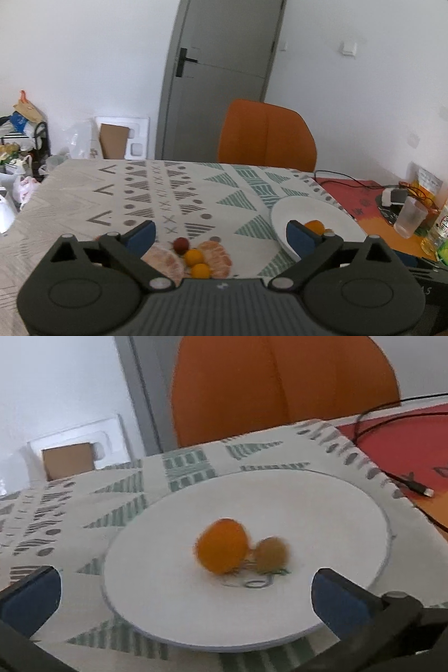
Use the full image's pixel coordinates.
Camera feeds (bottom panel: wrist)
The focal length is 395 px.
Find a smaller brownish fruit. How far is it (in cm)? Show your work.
Pixel: (271, 552)
Edges: (269, 574), (271, 537)
Span in the image = sqrt((271 - 269)^2 + (574 - 537)^2) = 37 px
True span: about 2.7 cm
Depth = focal length * true span / span in the image = 395 * 2.7 / 37 = 28.8 cm
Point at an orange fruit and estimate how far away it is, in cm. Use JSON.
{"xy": [221, 545], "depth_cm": 27.7}
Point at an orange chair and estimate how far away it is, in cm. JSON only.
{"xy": [283, 371], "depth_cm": 79.4}
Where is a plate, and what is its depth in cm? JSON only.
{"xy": [331, 507], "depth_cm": 29.8}
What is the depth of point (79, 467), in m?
1.77
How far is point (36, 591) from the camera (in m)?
0.11
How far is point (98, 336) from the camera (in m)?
1.61
